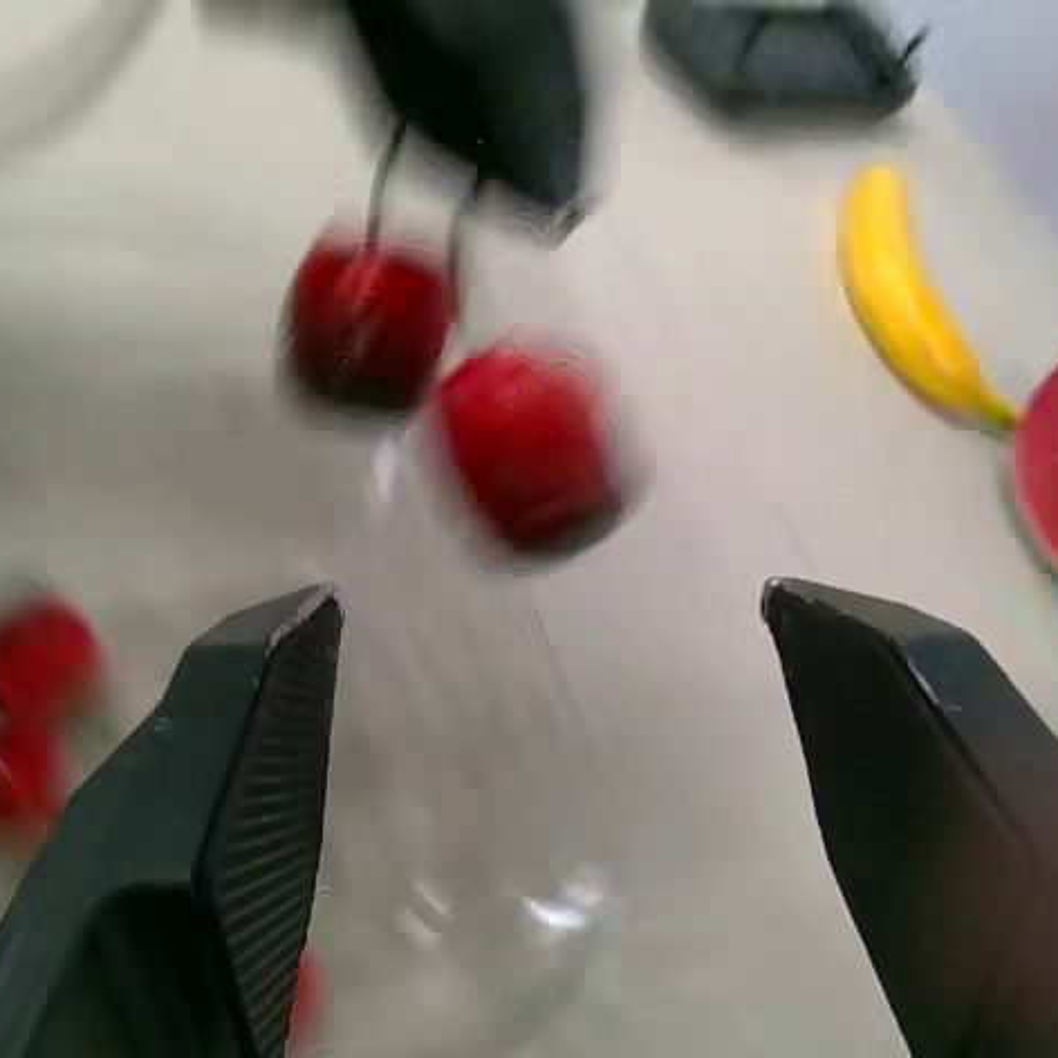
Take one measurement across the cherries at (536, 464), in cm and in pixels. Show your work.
True size ≈ 3.2 cm
Edge pixels: (484, 348), (576, 550)
Size in pixels = √((576 - 484)² + (550 - 348)²) = 222 px
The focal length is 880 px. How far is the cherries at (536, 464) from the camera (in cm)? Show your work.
Depth = focal length · true size / size in pixels = 880 · 3.2 / 222 = 12.7 cm
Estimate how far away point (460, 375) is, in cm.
12.6
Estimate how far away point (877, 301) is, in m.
0.447
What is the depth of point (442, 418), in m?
0.125
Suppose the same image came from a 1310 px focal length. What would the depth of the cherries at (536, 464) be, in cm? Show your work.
Depth = focal length · true size / size in pixels = 1310 · 3.2 / 222 = 18.9 cm
